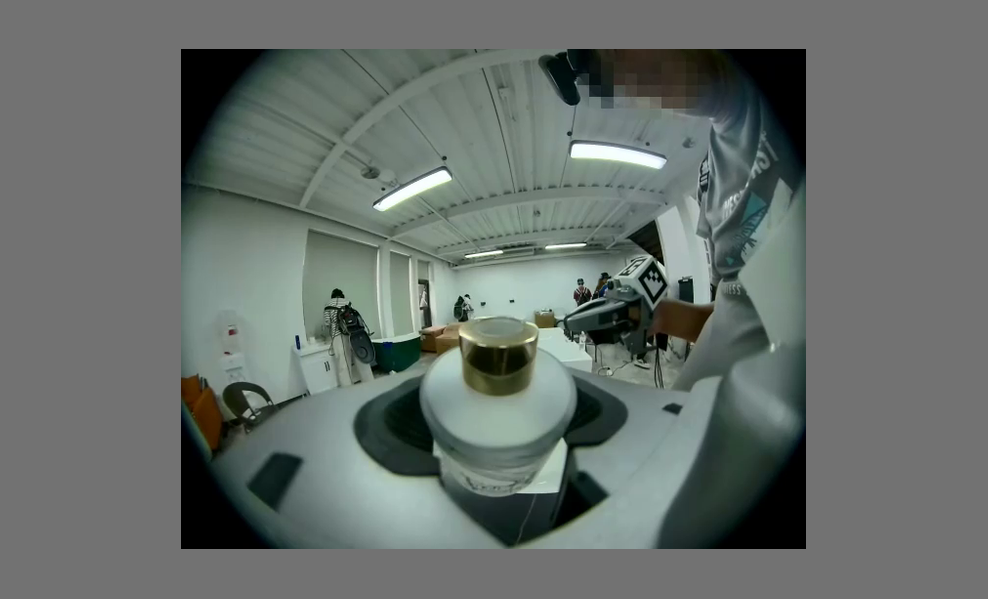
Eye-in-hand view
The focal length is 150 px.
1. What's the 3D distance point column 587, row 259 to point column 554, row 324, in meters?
2.50 m
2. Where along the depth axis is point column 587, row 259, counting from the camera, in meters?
4.46 m
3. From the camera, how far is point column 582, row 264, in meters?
4.50 m
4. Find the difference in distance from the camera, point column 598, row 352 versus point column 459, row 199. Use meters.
0.41 m
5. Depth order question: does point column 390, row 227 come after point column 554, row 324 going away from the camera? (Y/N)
N
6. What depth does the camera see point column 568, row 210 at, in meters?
2.57 m
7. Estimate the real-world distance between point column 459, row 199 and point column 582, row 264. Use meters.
4.27 m
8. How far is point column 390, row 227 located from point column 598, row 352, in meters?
4.99 m
